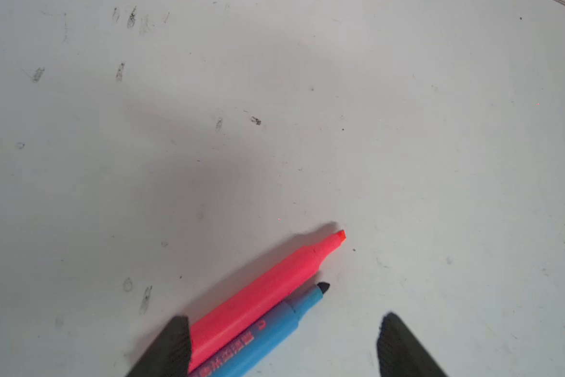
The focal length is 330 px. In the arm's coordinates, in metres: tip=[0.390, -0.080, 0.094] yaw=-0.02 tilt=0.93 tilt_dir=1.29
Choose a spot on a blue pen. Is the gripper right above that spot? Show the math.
Blue pen: at (244, 351)
Going straight down, the gripper lands at: (230, 318)
Offset right in the picture ~ 0.007 m
Offset up in the picture ~ -0.014 m
Picture right, in the arm's axes = (cos(yaw), sin(yaw)) = (cos(-0.02), sin(-0.02)) = (1.000, -0.020)
Picture up, in the arm's axes = (-sin(yaw), cos(yaw)) = (0.020, 1.000)
Move = offset right * picture right + offset up * picture up = 0.007 * (1.000, -0.020) + (-0.014) * (0.020, 1.000) = (0.007, -0.014) m
Goal = tip + move = (0.390, -0.080) + (0.007, -0.014) = (0.397, -0.094) m
Distance to move = sqrt(0.007**2 + (-0.014)**2) = 0.016 m
Lined up (within 0.02 m)? 0.016 < 0.02, so yes
